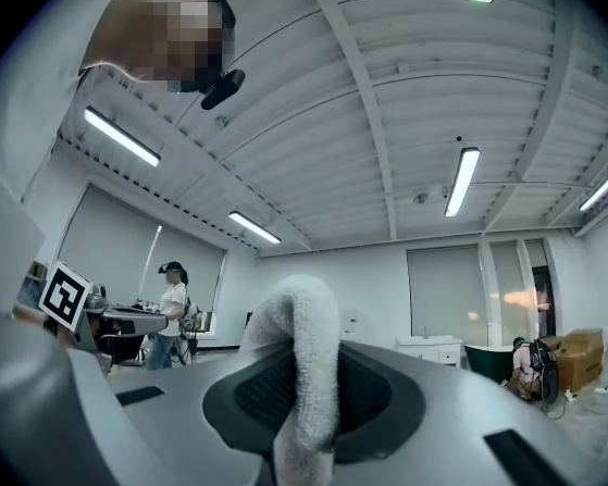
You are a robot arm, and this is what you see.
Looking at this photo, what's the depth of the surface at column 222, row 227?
The surface at column 222, row 227 sits about 4.01m away.
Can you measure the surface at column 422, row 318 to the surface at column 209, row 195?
They're about 4.64m apart.
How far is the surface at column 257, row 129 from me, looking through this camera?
Roughly 1.64m.
